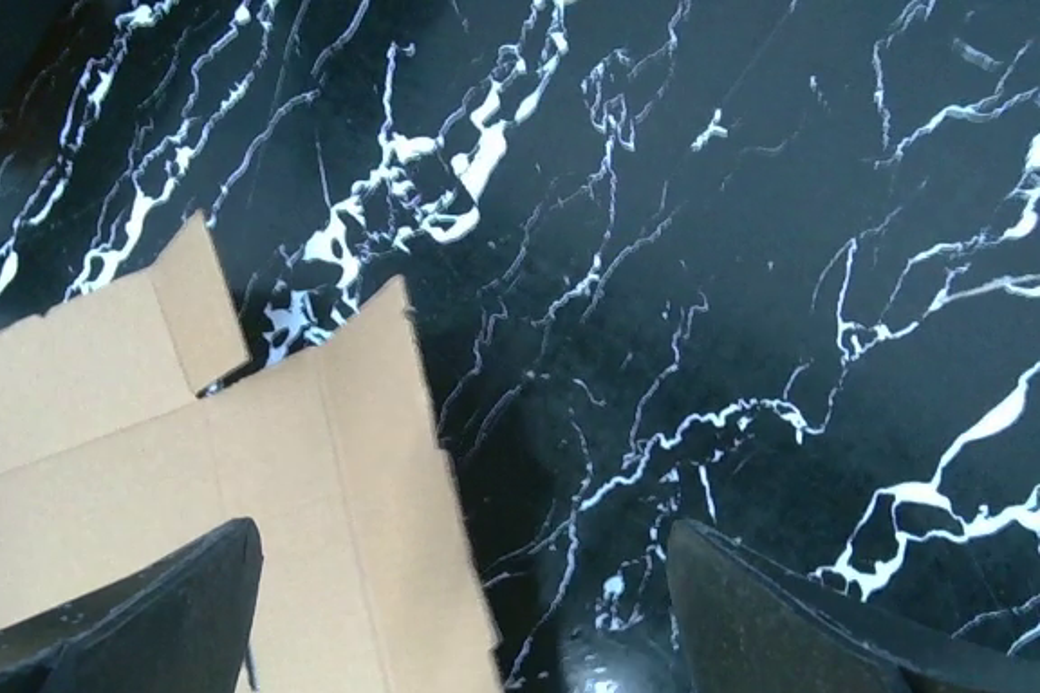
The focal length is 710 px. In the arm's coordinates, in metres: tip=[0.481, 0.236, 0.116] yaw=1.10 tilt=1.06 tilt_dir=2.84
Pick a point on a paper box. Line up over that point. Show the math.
Paper box: pixel (58, 450)
Going straight down, the gripper lands at: (550, 542)
Offset right in the image ≈ -0.220 m
Offset up in the image ≈ 0.043 m
Image right, in the arm's axes = (cos(yaw), sin(yaw)) = (cos(1.10), sin(1.10)) = (0.454, 0.891)
Image up, in the arm's axes = (-sin(yaw), cos(yaw)) = (-0.891, 0.454)
Move = offset right · image right + offset up · image up = -0.220 · (0.454, 0.891) + 0.043 · (-0.891, 0.454) = (-0.138, -0.176) m
Target = tip + move = (0.481, 0.236) + (-0.138, -0.176) = (0.343, 0.060) m
Distance to move = √((-0.138)² + (-0.176)²) = 0.224 m
Lined up already (within 0.02 m)? 0.224 ≥ 0.02, so no
